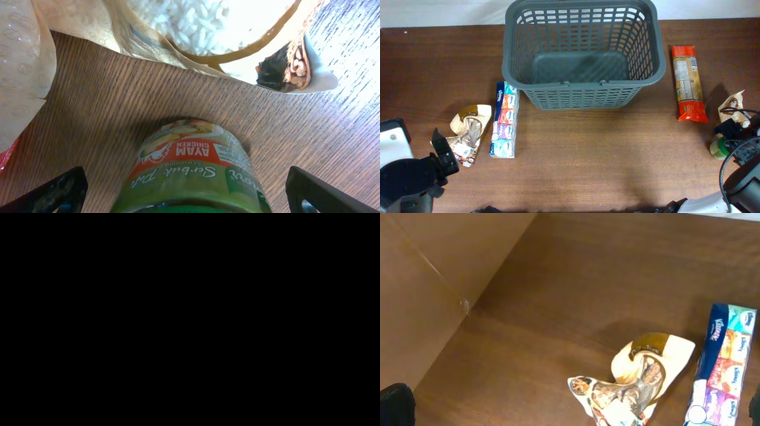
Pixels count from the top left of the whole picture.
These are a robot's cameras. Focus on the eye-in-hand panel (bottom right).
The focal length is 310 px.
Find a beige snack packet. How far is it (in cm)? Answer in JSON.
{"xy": [636, 381], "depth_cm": 51.4}
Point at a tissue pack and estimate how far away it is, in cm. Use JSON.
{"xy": [721, 385], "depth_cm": 46.4}
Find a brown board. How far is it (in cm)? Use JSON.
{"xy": [397, 253], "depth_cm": 53.5}
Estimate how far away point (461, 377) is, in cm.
62.1
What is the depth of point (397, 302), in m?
0.552
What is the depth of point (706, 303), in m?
0.619
